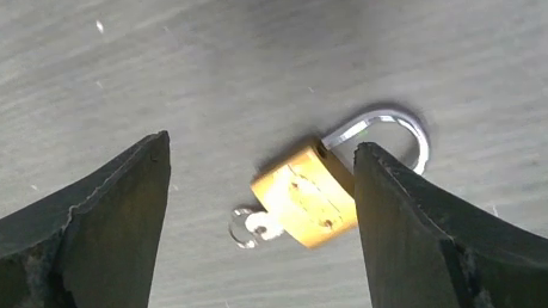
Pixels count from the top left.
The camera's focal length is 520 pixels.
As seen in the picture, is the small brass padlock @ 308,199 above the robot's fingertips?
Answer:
no
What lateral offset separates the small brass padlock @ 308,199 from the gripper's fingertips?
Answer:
1.8 cm to the right
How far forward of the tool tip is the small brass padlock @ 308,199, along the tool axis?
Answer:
0.8 cm
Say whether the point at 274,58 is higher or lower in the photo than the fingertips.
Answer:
higher
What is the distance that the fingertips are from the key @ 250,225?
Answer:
7.7 cm
